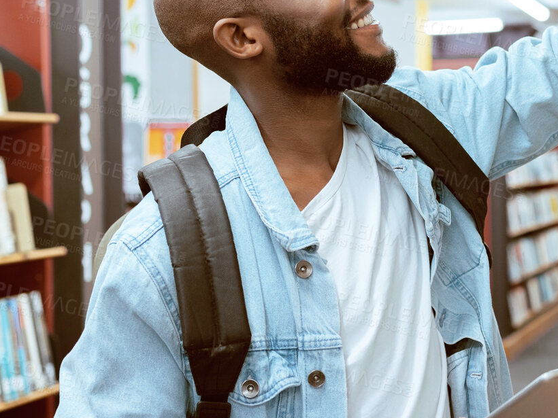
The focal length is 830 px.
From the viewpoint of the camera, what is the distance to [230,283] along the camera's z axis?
3.49 ft

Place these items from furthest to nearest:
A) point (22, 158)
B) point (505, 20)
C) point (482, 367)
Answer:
point (505, 20)
point (22, 158)
point (482, 367)

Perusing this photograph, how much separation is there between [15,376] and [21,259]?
0.36m

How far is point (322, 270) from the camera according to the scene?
1.12 metres

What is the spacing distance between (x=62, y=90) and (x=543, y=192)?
632 centimetres

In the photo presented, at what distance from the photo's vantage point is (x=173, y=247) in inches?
41.5

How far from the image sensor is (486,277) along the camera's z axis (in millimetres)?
1294

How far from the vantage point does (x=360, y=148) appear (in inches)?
52.0

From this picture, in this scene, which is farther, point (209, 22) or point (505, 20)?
point (505, 20)

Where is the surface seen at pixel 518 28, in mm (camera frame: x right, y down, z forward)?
(2746, -2075, 9304)

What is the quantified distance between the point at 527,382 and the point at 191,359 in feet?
15.7

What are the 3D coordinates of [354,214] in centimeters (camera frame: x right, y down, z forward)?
(11, 1, 121)

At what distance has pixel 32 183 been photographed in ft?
9.49

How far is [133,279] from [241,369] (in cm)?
18

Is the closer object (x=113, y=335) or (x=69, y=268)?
(x=113, y=335)

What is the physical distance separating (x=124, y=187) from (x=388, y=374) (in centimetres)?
214

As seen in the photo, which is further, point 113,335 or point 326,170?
point 326,170

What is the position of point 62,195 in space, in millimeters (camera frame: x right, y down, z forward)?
(-710, -44, 2899)

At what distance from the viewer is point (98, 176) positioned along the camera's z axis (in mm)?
3042

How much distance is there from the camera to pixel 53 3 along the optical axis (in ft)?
9.52

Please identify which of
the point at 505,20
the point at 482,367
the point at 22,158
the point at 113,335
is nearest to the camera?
the point at 113,335

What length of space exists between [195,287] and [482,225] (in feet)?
1.87

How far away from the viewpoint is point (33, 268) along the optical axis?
9.46 feet
